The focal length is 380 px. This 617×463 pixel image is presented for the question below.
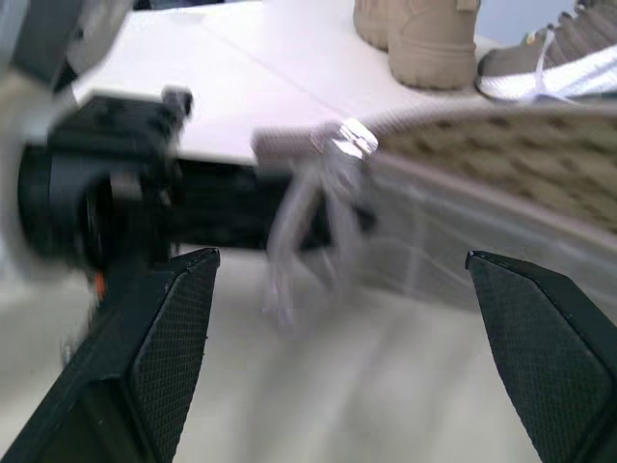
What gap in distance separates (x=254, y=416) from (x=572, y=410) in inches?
4.47

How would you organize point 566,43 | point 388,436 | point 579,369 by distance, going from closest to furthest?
1. point 579,369
2. point 388,436
3. point 566,43

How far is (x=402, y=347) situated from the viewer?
173 millimetres

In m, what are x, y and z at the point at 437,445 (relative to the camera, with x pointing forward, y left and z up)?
(0.145, -0.051, -0.082)

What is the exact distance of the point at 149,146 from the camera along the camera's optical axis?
108 mm

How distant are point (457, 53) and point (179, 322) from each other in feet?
1.424

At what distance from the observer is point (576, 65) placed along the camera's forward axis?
33.7cm

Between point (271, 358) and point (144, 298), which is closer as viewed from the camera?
point (144, 298)

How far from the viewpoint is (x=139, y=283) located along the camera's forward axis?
7.4cm

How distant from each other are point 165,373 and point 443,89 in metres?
0.438

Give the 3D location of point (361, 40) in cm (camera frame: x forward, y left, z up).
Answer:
(50.4, -7.5, 25.2)

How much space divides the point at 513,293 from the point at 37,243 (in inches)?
4.94

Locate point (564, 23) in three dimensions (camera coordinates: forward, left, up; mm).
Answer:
(340, -234, 187)

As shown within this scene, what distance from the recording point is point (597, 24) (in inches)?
12.61

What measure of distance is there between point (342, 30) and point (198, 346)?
1.776 ft

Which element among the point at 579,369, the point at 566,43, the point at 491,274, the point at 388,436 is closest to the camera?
the point at 579,369

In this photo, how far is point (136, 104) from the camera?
12.4 cm

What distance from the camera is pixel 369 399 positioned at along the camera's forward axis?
0.157 meters

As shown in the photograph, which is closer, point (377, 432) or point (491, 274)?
point (491, 274)

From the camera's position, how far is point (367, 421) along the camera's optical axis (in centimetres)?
15.1

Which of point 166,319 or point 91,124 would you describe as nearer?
point 166,319

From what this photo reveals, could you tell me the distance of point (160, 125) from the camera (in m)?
0.117

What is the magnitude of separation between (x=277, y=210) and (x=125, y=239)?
0.156 ft
